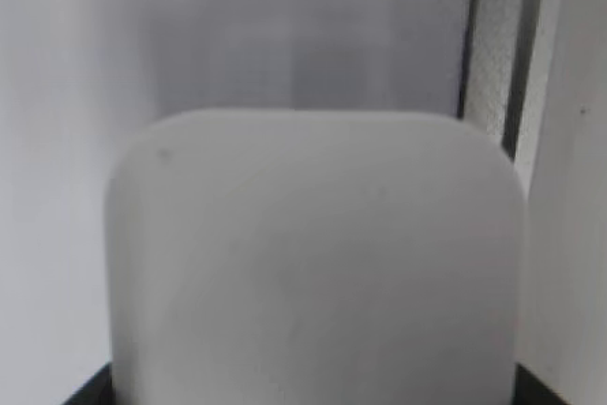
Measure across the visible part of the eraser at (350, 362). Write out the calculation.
Actual size ≈ 6.0 cm
Endpoints: (112, 362), (513, 362)
Size in the image = 513 - 112 = 401 px
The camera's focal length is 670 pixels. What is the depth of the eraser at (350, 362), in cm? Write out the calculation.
Depth = focal length · actual size / size in the image = 670 · 6.0 / 401 = 10.0 cm
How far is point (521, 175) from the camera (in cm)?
16.5
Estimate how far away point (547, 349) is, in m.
0.188
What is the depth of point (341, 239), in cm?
9.6
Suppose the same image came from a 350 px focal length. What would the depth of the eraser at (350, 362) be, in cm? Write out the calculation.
Depth = focal length · actual size / size in the image = 350 · 6.0 / 401 = 5.2 cm
